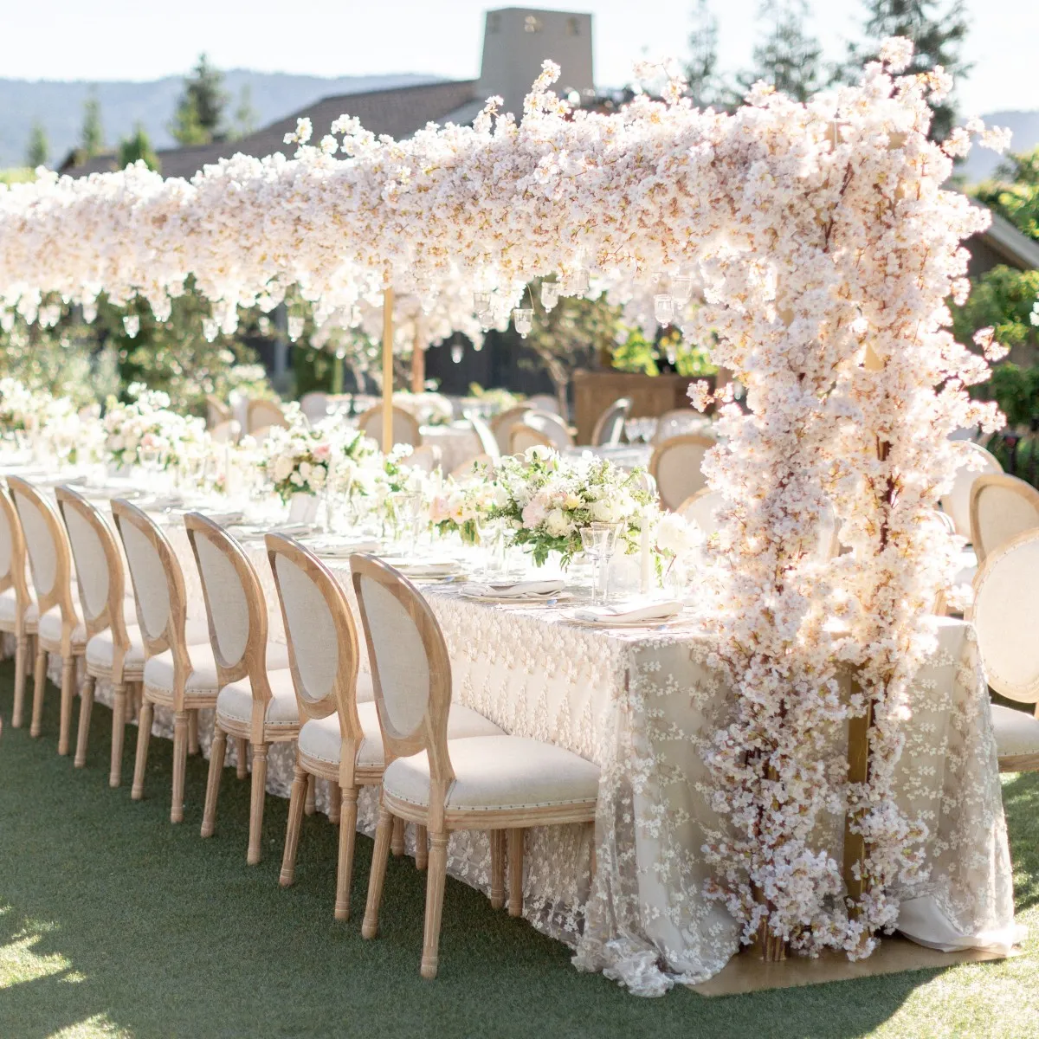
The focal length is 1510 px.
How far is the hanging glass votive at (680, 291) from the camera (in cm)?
456.6
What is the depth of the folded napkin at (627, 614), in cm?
414.8
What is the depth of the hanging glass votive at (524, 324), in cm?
525.4
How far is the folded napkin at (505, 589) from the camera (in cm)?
453.1
